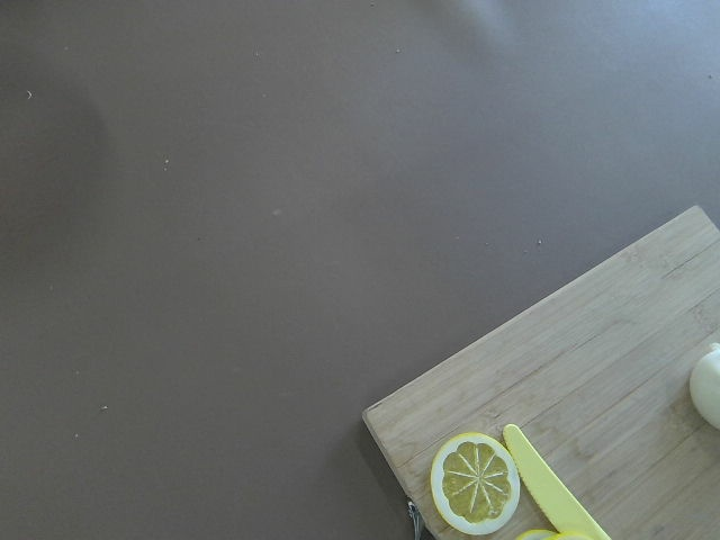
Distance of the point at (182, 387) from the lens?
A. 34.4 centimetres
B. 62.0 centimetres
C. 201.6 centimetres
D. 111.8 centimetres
A
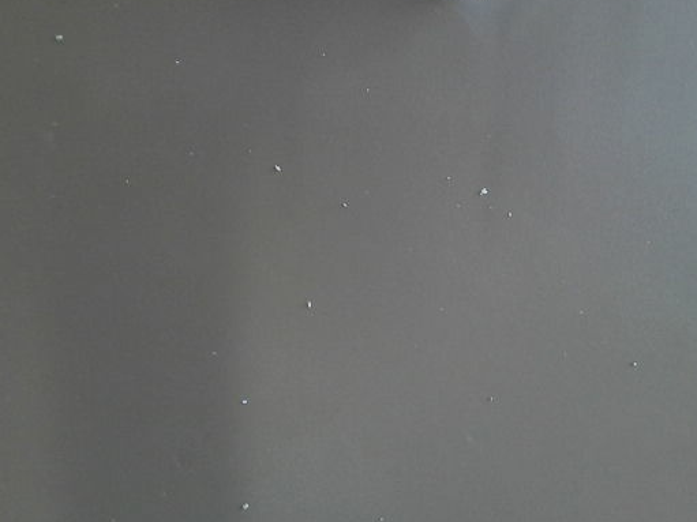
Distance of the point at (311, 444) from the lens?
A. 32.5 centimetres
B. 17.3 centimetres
A
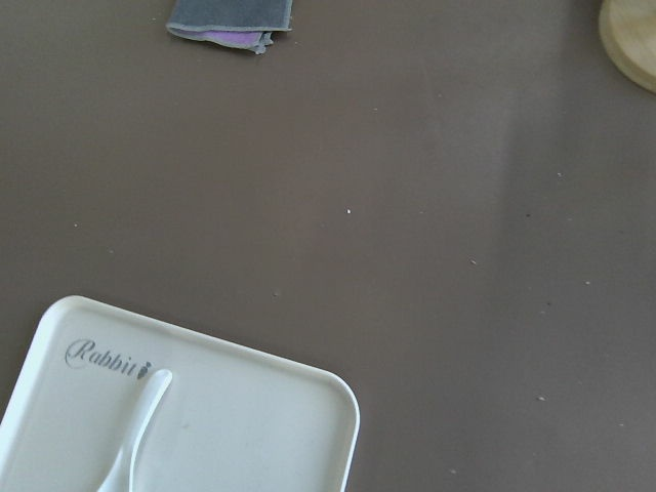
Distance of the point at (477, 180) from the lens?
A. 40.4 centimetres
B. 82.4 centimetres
A
